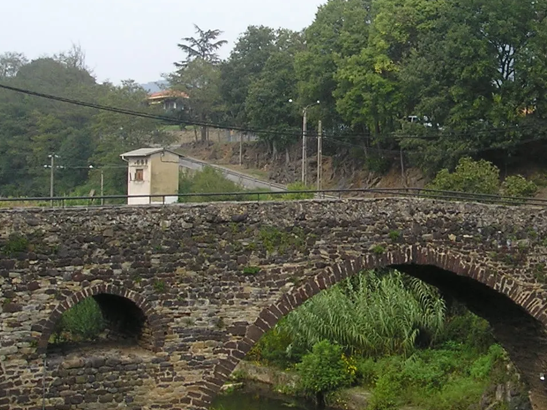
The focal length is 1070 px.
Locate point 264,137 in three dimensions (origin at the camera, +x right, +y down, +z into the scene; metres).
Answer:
(-0.41, -3.04, 48.34)

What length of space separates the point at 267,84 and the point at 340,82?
326 inches

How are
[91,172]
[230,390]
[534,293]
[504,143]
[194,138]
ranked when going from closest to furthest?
1. [534,293]
2. [230,390]
3. [504,143]
4. [91,172]
5. [194,138]

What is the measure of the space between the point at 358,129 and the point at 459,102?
815 cm

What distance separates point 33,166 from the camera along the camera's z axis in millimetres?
43980

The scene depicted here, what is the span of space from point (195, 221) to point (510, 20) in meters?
20.7

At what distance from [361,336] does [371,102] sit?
48.5 feet

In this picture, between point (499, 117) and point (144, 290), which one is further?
point (499, 117)

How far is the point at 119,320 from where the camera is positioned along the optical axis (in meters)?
15.1

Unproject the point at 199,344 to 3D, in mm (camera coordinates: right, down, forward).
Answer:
(-953, 1821, 14363)

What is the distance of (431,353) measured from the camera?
22.9 m

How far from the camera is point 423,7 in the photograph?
36.3m

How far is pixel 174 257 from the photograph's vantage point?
46.4 ft

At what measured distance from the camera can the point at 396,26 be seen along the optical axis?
37.0 meters

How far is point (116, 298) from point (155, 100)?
4553 centimetres

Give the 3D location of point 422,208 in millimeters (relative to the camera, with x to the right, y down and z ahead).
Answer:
(2212, 60, 15758)

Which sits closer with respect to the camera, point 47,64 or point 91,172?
point 91,172

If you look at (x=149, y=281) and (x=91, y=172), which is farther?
(x=91, y=172)

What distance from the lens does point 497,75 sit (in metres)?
32.8

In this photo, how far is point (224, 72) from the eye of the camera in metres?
53.6

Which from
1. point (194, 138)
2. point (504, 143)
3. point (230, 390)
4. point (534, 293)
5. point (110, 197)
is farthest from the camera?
point (194, 138)

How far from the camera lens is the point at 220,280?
14463mm

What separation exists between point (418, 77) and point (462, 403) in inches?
603
